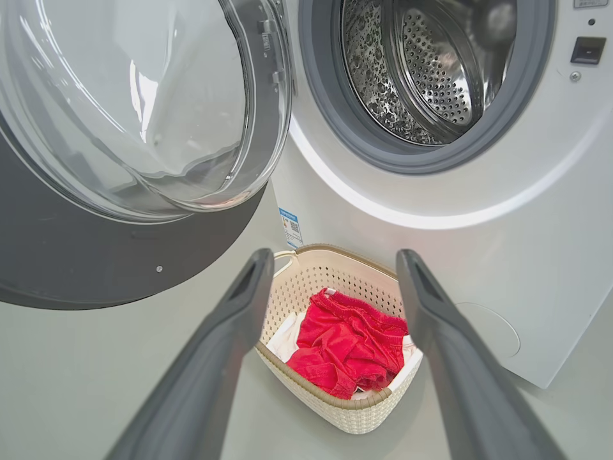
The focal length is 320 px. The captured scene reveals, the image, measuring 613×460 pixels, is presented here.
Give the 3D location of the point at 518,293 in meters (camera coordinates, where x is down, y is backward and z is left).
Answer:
(0.081, -0.389, -0.269)

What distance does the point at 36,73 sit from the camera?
8.80 inches

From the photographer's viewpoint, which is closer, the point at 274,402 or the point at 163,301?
the point at 274,402

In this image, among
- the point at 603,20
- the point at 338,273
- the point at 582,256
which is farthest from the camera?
the point at 338,273

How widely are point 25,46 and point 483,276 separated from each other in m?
0.514

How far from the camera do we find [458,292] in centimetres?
46.3

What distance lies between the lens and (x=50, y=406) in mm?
566

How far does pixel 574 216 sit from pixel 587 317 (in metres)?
0.132

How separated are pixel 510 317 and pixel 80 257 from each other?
0.513 meters

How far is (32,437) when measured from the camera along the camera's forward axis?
523mm

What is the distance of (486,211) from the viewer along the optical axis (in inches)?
14.88

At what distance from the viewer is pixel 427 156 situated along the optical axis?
410 mm

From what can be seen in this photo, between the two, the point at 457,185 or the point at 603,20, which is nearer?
the point at 603,20

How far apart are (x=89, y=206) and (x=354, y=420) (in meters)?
0.373

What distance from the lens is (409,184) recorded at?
17.86 inches

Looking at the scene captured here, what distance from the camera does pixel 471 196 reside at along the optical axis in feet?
1.273

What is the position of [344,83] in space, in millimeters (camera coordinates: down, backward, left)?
(-224, -476, -56)
